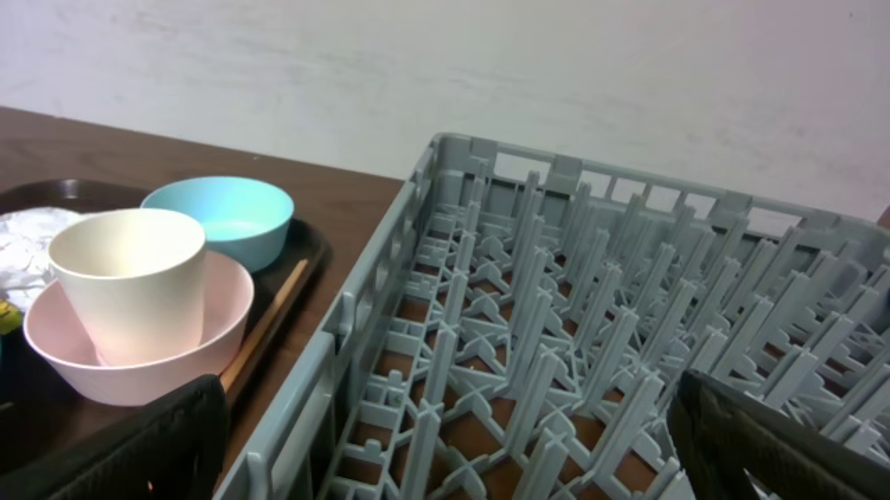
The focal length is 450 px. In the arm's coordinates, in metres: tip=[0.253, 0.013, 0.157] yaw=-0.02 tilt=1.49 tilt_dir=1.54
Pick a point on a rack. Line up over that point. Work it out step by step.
Rack: pixel (598, 320)
Spot straight below the gripper: below the image
Offset right in the image: about 0.143 m
Offset up in the image: about 0.221 m
Image right, in the arm's axes = (cos(yaw), sin(yaw)) = (cos(-0.02), sin(-0.02)) = (1.000, -0.020)
Image up, in the arm's axes = (-sin(yaw), cos(yaw)) = (0.020, 1.000)
Move = offset right * image right + offset up * image up = 0.143 * (1.000, -0.020) + 0.221 * (0.020, 1.000) = (0.147, 0.218) m
New position = tip + move = (0.253, 0.013) + (0.147, 0.218) = (0.400, 0.231) m
Length of the move = sqrt(0.147^2 + 0.218^2) = 0.263 m
Lined up already (within 0.02 m)? 0.263 >= 0.02, so no
